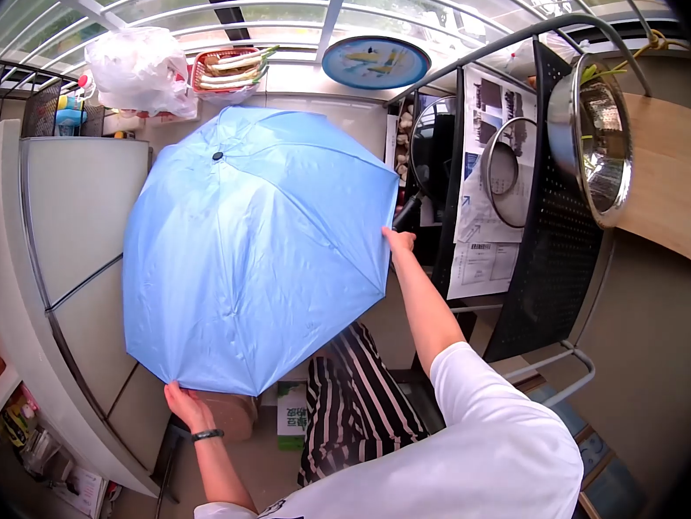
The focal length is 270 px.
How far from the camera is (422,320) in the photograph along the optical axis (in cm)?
44.8

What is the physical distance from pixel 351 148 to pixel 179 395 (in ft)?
2.336

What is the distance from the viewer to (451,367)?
0.329 m

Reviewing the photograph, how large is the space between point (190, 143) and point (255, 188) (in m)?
0.276

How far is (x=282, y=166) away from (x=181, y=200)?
0.745 feet

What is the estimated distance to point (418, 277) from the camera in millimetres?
508

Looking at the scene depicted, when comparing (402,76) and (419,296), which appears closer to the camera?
(419,296)

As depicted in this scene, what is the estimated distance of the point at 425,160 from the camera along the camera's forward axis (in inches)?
28.49

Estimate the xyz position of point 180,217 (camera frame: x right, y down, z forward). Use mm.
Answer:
(-331, -83, 466)

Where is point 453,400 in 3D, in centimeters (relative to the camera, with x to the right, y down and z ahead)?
(13.8, 17.9, 28.9)

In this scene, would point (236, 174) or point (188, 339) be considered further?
point (236, 174)

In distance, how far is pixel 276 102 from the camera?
1.513 m

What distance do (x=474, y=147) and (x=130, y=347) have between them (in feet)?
3.026

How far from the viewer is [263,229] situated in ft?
1.654

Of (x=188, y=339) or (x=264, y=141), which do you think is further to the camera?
(x=264, y=141)

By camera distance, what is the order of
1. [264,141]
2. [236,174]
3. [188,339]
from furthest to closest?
[264,141] > [236,174] > [188,339]

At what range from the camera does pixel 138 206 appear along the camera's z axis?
0.508m

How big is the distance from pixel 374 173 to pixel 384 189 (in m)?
0.050

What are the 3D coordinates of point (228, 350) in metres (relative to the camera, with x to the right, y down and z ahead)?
(-0.222, 0.176, 0.462)

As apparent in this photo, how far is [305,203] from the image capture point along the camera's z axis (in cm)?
54.4

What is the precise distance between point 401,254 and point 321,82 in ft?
2.532

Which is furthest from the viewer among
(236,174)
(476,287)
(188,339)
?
(476,287)

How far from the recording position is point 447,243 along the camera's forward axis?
1.925 feet
